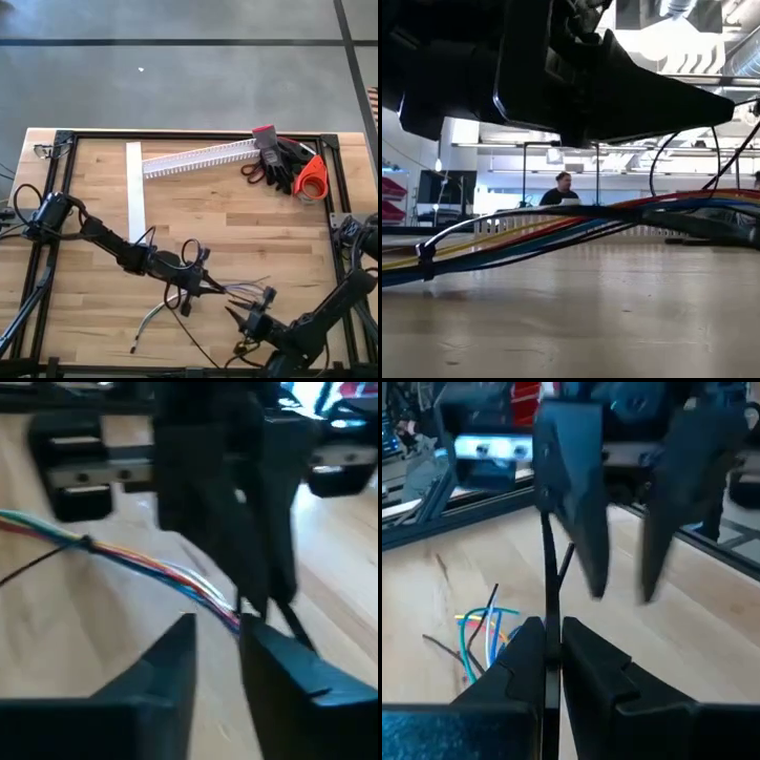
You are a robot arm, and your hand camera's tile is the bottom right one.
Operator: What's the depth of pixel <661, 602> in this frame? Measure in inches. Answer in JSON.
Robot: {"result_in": 10.6}
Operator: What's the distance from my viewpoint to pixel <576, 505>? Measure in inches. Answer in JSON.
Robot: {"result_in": 5.3}
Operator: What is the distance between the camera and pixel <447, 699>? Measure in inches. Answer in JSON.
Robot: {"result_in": 8.1}
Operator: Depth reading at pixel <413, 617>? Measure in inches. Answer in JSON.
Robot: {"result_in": 11.1}
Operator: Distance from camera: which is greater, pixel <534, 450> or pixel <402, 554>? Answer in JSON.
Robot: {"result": "pixel <402, 554>"}
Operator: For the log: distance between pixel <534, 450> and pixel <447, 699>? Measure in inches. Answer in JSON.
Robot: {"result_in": 6.2}
